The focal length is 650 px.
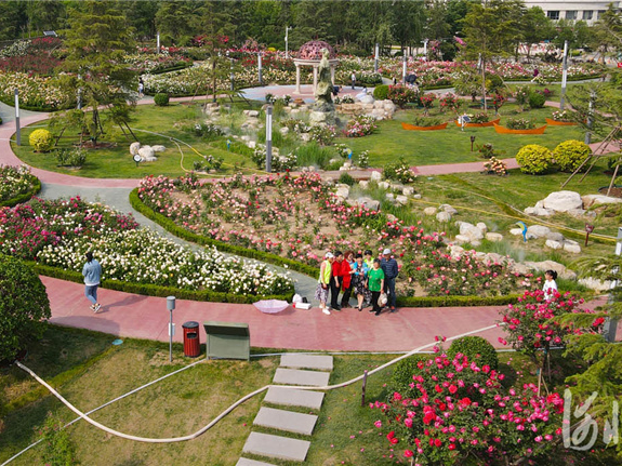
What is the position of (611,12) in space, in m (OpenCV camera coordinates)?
(11.55, -8.48, 25.23)

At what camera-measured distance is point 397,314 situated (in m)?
14.0

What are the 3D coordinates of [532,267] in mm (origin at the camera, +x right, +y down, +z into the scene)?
(5326, 832, 15760)

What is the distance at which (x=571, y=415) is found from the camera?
9856 millimetres

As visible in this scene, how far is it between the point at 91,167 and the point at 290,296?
45.4 ft

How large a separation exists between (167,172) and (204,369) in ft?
45.1

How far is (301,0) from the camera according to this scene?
2665 inches

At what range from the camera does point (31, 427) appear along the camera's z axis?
10.2m

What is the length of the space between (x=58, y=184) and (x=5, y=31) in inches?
1920

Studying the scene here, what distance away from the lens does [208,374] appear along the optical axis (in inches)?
456

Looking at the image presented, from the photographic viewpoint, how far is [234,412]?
34.5 feet

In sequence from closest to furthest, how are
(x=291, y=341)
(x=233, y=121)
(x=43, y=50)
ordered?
(x=291, y=341), (x=233, y=121), (x=43, y=50)

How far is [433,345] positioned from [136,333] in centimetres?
583

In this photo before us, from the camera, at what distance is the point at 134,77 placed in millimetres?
28119

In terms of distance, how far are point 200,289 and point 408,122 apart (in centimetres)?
2395

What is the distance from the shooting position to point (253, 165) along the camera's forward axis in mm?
24763

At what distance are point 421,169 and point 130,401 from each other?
56.6ft

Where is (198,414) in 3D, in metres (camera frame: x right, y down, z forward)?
(-1.80, 2.91, 10.46)

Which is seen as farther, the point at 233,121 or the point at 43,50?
the point at 43,50

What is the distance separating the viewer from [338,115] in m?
37.7

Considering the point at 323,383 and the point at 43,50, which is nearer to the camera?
the point at 323,383

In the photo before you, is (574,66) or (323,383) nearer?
(323,383)

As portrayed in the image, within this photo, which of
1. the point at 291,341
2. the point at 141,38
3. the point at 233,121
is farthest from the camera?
the point at 141,38
